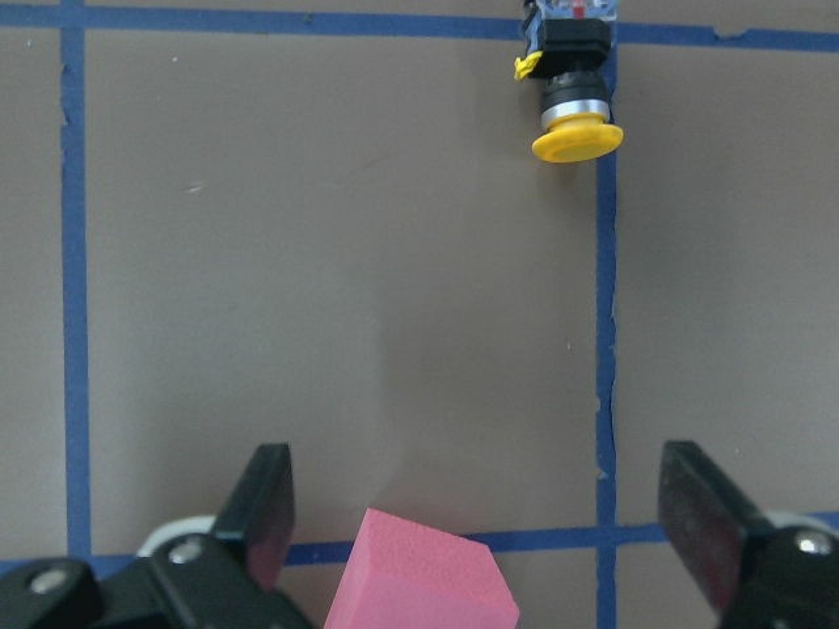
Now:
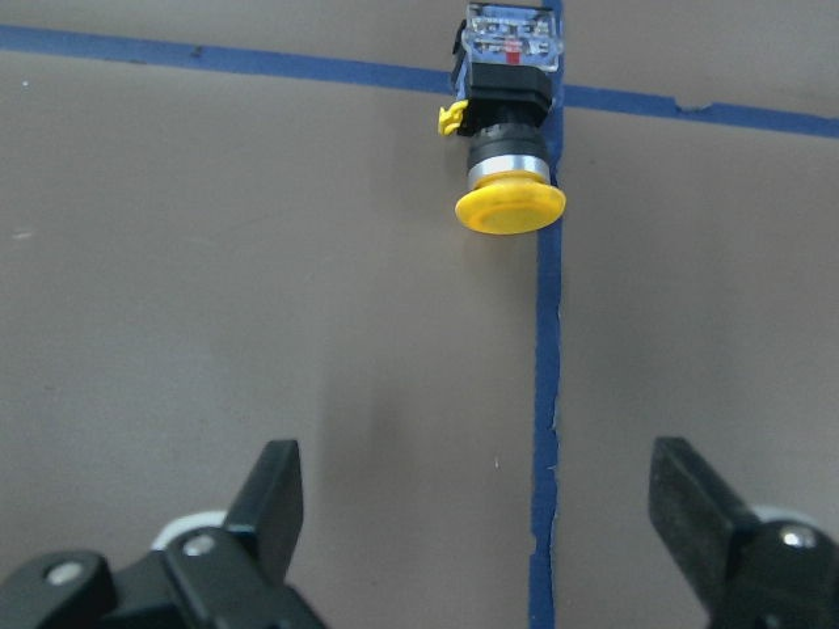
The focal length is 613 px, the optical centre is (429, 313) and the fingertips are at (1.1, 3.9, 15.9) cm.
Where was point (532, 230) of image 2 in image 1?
[593, 158]
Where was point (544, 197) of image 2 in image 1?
[607, 134]
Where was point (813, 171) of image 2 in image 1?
[832, 86]
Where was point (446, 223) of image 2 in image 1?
[521, 155]
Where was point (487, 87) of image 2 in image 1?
[558, 41]
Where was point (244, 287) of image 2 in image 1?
[365, 223]
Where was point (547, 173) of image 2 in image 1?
[607, 111]
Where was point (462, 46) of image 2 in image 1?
[535, 3]
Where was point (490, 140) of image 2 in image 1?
[561, 87]
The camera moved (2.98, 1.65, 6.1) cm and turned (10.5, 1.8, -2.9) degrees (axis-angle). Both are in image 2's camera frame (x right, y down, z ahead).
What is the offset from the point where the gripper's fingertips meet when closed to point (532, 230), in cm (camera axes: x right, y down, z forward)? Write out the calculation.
Match in image 1: (593, 158)
Lens distortion: small
Corrected for the turn = (593, 158) rotated by (-10.5, -1.8, 2.9) degrees = (573, 282)
Disparity in y = 282 − 230 = 52 px
Pixels from centre = 282 − 313 = -31 px
Depth = (focal length × move down − pixels from centre × move ahead) ÷ disparity = (613 × 1.65 − (-31) × 6.1) ÷ 52 = (1011.45 − (-189.1)) ÷ 52 = 1200.55 ÷ 52 = 23.1 cm
Right of the camera = (x − centre x) × depth ÷ focal length = (532 − 429) × 23.1 ÷ 613 = 3.9 cm
Down from the camera = (y − centre y) × depth ÷ focal length = (230 − 313) × 23.1 ÷ 613 = -3.1 cm
Offset = (right, down, depth) − fingertips = (3.9, -3.1, 23.1) − (1.1, 3.9, 15.9) = (2.8, -7.0, 7.2) cm
Is that point where the fingertips would close? no
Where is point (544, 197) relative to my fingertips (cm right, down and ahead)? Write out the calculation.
Match in image 1: (607, 134)
Lens distortion: small
Corrected for the turn = (607, 134) rotated by (-10.5, -1.8, 2.9) degrees = (586, 260)
Disparity in y = 260 − 197 = 63 px
Pixels from centre = 260 − 313 = -53 px
Depth = (focal length × move down − pixels from centre × move ahead) ÷ disparity = (613 × 1.65 − (-53) × 6.1) ÷ 63 = (1011.45 − (-323.3)) ÷ 63 = 1334.75 ÷ 63 = 21.2 cm
Right of the camera = (x − centre x) × depth ÷ focal length = (544 − 429) × 21.2 ÷ 613 = 4.0 cm
Down from the camera = (y − centre y) × depth ÷ focal length = (197 − 313) × 21.2 ÷ 613 = -4.0 cm
Offset = (right, down, depth) − fingertips = (4.0, -4.0, 21.2) − (1.1, 3.9, 15.9) = (2.9, -7.9, 5.3) cm
Is that point where the fingertips would close? no
